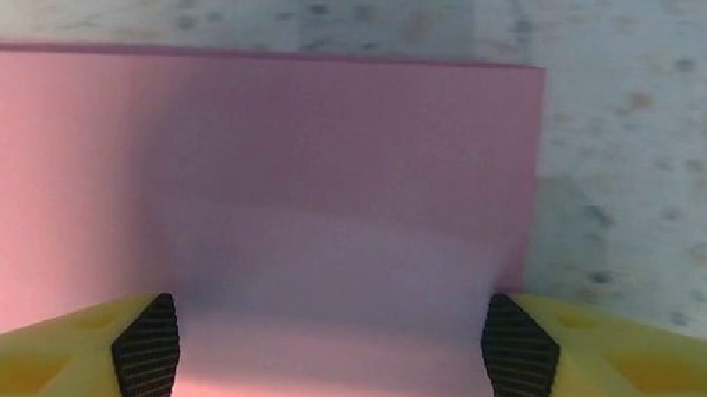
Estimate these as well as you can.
Relative to the gripper, how far over to the left or right is the pink sheet @ column 328, row 211 in millimeters? Count right as positive. -1
How far should the end effector advance along its axis to be level with the pink sheet @ column 328, row 211 in millimeters? 8
